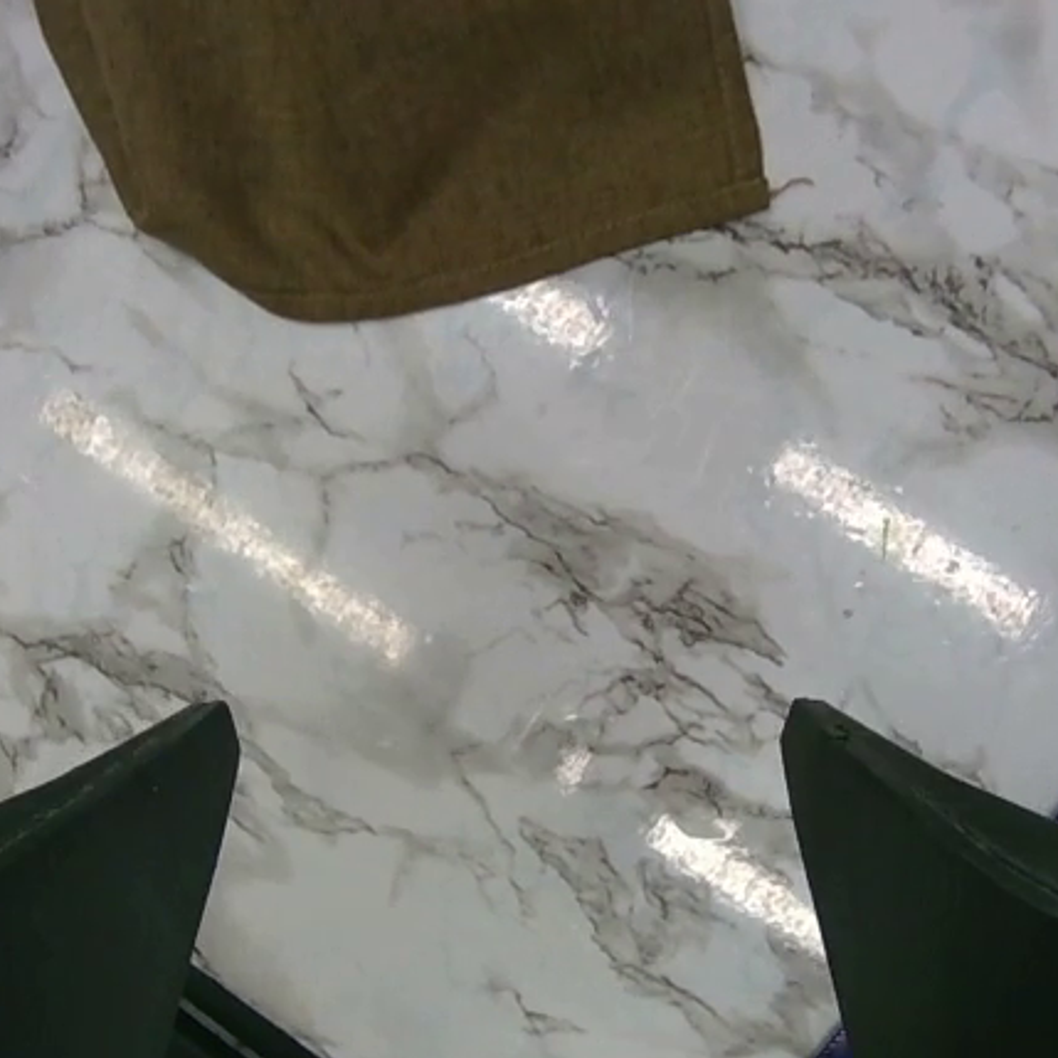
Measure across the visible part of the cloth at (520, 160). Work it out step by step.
True size: about 20.9 cm
Endpoints: (104, 160), (760, 160)
Size in the image = 760 - 104 = 656 px
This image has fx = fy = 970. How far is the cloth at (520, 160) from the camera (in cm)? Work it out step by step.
Distance = focal length * true size / size in the image = 970 * 20.9 / 656 = 30.9 cm
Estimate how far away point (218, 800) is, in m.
0.143
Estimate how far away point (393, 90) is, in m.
0.292
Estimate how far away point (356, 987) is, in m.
0.336
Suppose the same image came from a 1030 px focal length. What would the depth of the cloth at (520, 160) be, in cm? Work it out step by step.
Distance = focal length * true size / size in the image = 1030 * 20.9 / 656 = 32.8 cm
